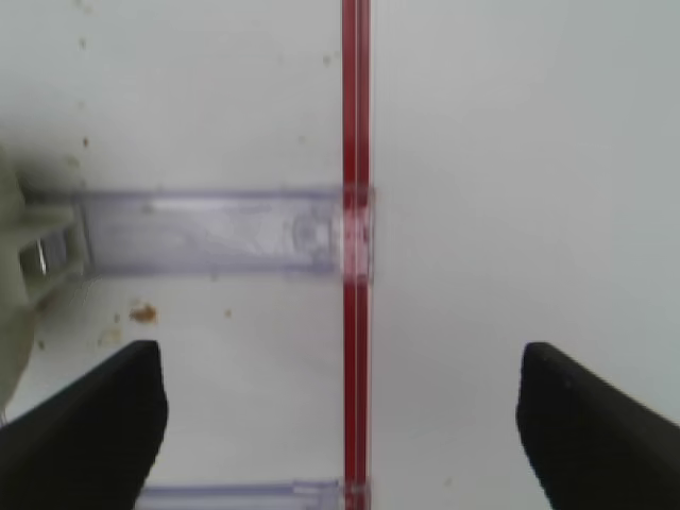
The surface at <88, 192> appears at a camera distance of 20.4 centimeters.
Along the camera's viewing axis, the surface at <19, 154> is 20.0 centimeters out.
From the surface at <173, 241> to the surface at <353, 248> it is 7.3 centimeters.
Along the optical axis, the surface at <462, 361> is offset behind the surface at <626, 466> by 15.1 centimeters.
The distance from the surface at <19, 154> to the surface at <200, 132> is 7.0 centimeters.
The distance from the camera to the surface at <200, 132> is 19.8 centimeters.
